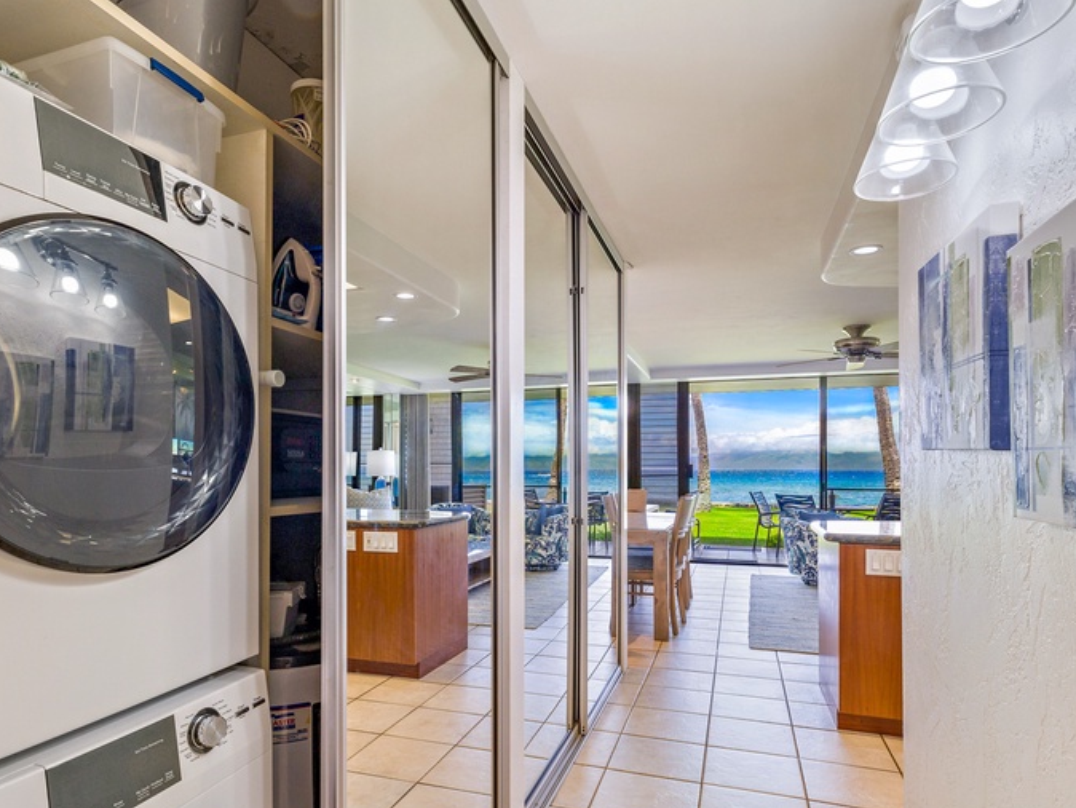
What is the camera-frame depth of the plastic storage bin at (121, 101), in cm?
100.6
